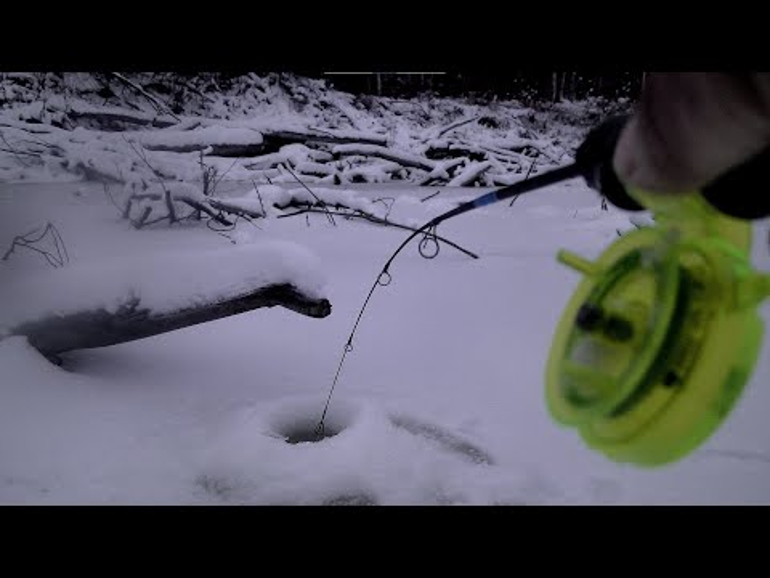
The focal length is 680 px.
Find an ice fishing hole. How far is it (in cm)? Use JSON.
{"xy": [308, 421], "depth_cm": 151.7}
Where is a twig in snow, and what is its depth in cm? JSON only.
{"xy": [379, 222], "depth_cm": 271.8}
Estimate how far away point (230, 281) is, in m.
1.576
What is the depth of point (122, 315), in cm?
151.2
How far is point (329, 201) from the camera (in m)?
2.874
